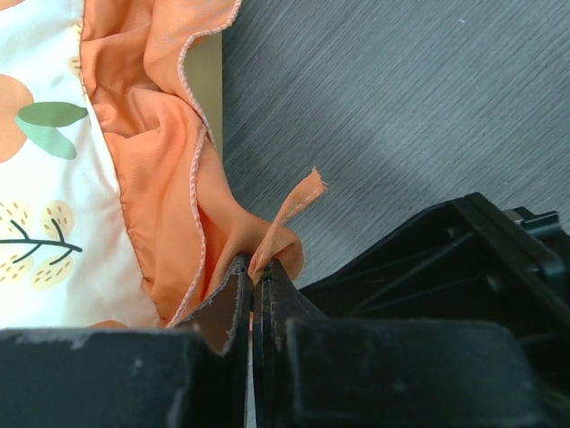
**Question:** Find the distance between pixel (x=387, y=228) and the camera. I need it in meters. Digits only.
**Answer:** 0.267

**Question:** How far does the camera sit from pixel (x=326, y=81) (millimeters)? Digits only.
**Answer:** 256

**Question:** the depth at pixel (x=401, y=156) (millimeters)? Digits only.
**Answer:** 257

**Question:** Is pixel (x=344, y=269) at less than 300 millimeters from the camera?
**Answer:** yes

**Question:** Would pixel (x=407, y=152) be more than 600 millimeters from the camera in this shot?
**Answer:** no

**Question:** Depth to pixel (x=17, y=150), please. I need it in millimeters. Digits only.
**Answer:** 144

